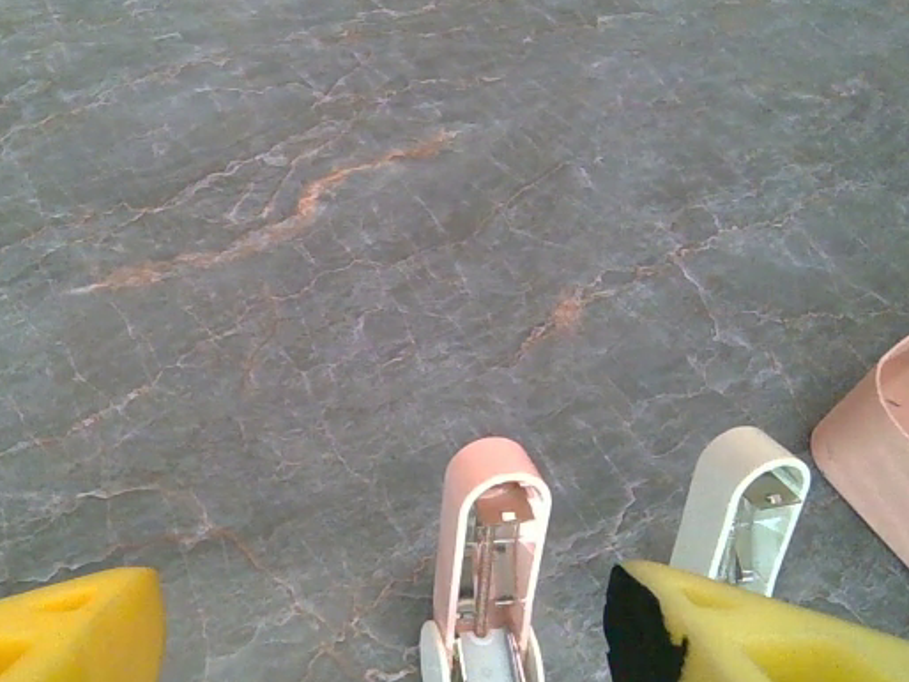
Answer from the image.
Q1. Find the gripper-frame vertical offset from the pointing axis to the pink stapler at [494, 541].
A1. Down: 40 mm.

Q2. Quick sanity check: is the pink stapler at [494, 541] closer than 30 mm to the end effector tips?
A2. No.

